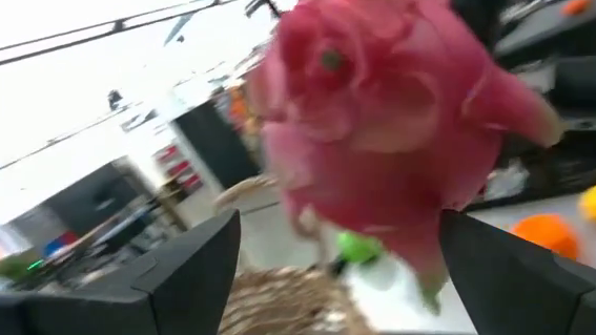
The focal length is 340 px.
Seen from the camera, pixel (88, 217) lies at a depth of 119.6 inches.
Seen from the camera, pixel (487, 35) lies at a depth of 6.5 inches.
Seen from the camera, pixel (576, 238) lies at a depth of 15.3 inches.
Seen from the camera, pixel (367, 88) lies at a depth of 3.8 inches.
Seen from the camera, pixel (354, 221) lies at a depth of 4.5 inches.
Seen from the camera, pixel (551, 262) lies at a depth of 2.7 inches.
